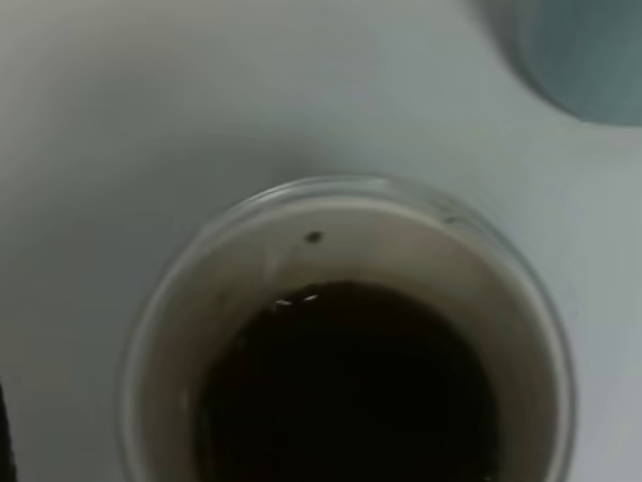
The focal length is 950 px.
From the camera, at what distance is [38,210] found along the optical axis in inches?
10.02

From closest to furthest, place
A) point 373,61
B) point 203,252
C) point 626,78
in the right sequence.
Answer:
point 203,252, point 626,78, point 373,61

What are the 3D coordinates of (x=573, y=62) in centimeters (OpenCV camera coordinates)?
(5.8, -4.1, 21.6)

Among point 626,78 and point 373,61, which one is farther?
point 373,61

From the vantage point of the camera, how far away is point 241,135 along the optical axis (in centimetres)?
25.7

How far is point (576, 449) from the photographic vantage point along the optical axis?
0.22 meters

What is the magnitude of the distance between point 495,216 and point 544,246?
0.048 feet

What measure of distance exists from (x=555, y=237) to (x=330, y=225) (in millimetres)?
100

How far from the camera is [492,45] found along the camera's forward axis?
261mm

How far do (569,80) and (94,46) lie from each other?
0.444ft

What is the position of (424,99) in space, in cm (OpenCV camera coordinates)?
(2.8, -3.8, 25.6)

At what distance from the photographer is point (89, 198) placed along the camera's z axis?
0.836ft

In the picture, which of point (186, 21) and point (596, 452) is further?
point (186, 21)

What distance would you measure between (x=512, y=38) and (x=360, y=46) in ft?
0.14

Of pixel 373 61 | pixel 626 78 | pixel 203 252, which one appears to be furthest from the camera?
pixel 373 61

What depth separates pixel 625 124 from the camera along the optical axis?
0.25m

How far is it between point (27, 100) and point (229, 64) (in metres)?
0.06

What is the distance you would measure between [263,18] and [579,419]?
0.14 metres

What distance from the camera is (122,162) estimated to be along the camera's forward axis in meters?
0.26

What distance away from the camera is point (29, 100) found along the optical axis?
0.886 feet

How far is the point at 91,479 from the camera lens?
0.746 feet

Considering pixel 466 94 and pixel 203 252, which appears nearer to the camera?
pixel 203 252

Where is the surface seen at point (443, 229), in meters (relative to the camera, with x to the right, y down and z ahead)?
(0.020, -0.002, 0.157)
